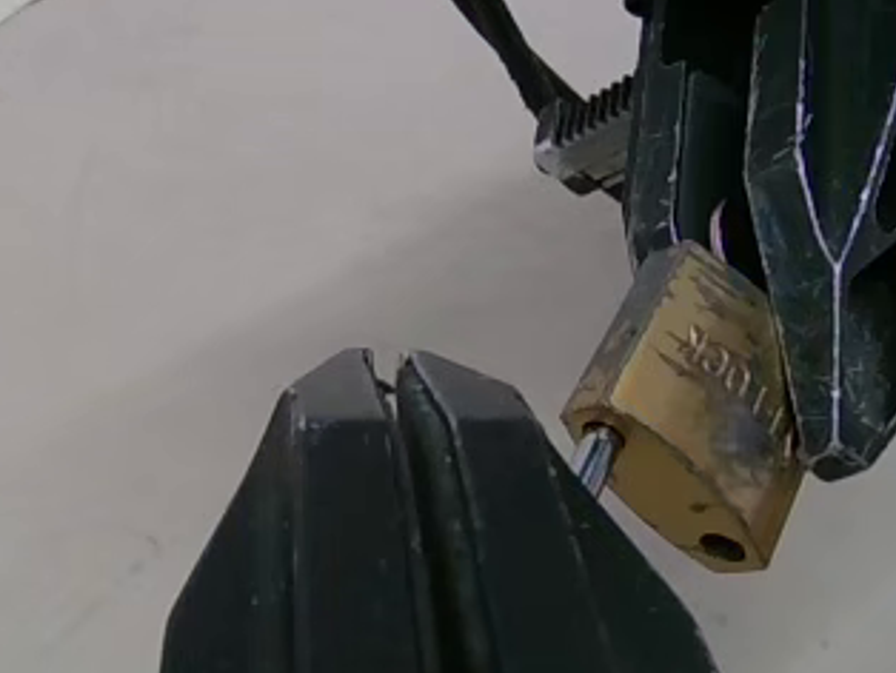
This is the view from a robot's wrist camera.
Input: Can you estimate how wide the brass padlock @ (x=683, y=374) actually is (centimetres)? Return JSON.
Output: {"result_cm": 2.0}
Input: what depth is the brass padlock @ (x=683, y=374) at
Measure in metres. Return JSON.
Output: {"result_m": 0.099}
